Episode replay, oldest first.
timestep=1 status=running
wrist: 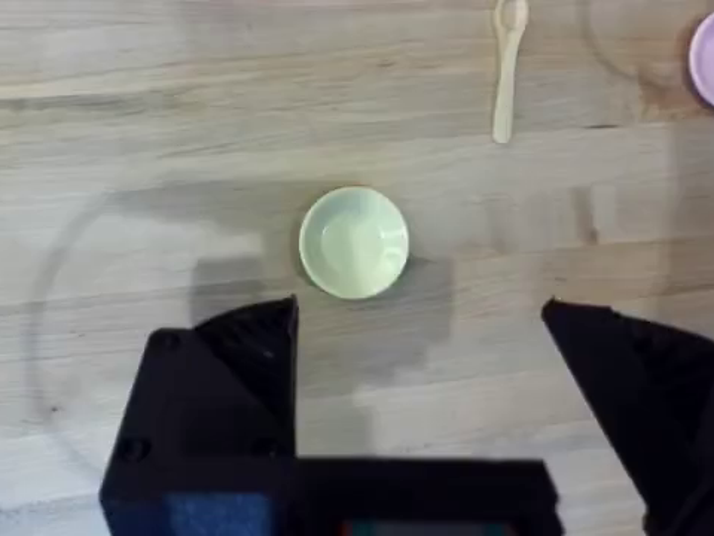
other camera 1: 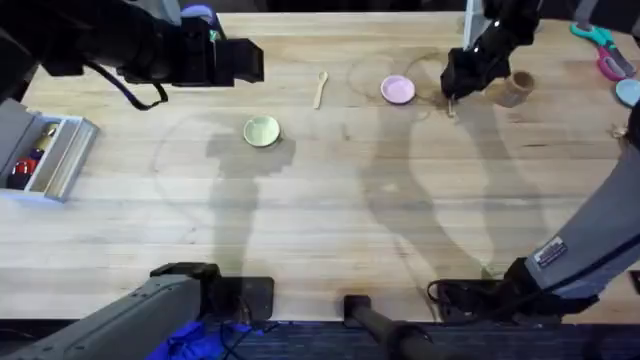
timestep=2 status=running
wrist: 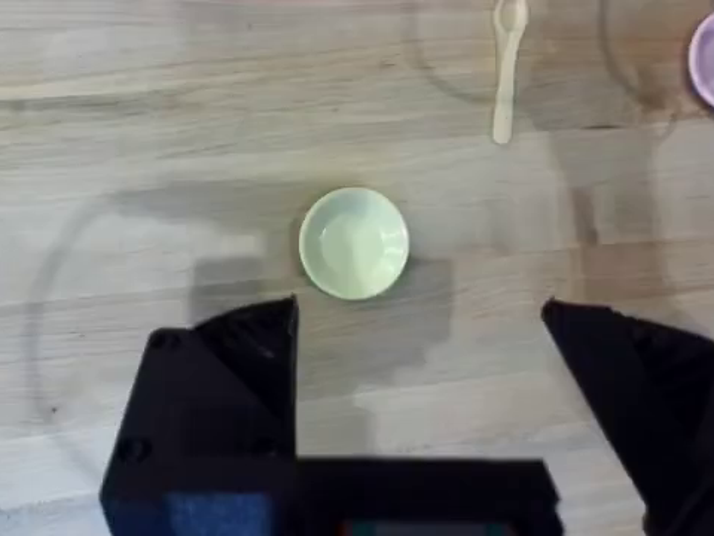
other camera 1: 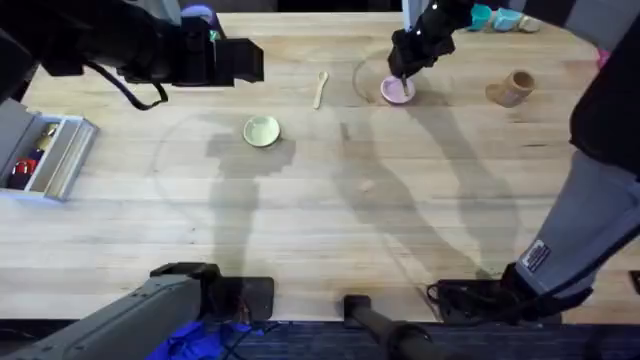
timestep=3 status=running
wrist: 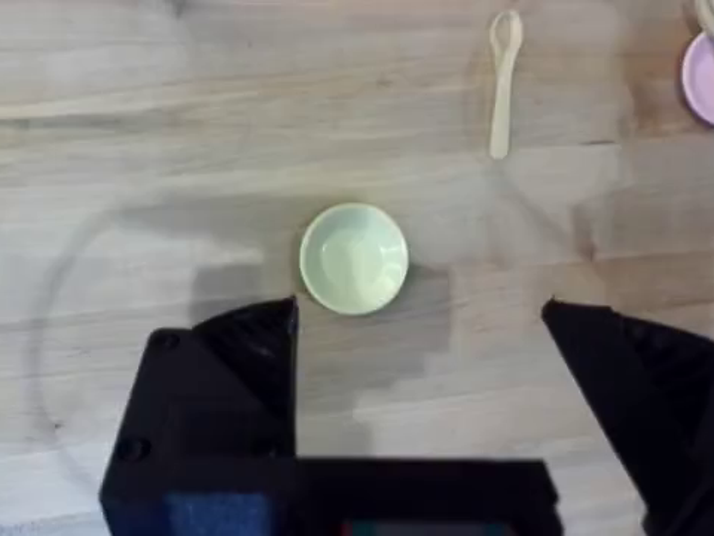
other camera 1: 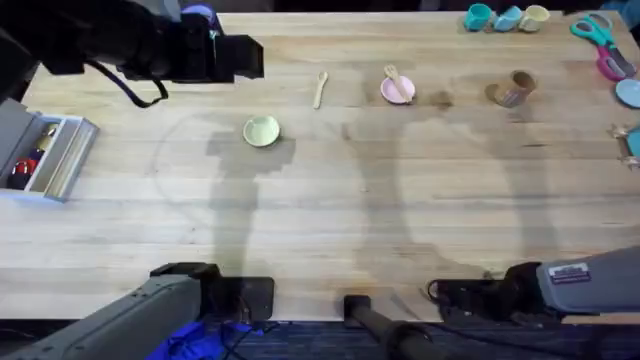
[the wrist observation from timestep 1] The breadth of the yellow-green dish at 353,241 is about 81 millimetres.
